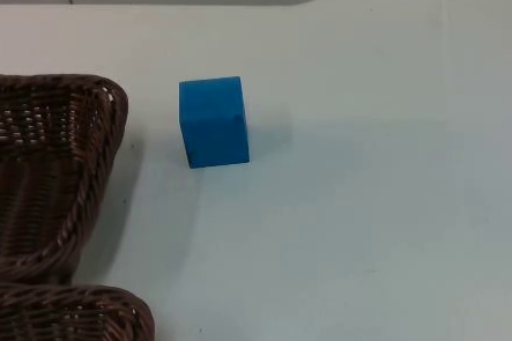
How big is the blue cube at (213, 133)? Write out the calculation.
Real span ≈ 6.6 cm
Edge pixels: (208, 80), (217, 164)
Span in pixels = √((217 - 208)² + (164 - 80)²) = 84 px
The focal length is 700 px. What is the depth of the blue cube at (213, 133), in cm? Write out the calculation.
Depth = focal length × real span / span in pixels = 700 × 6.6 / 84 = 55.0 cm
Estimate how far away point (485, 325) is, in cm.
46.2
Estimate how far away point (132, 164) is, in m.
0.577
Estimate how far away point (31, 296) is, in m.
0.406
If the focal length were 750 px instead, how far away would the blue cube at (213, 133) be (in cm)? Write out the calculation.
Depth = focal length × real span / span in pixels = 750 × 6.6 / 84 = 58.9 cm
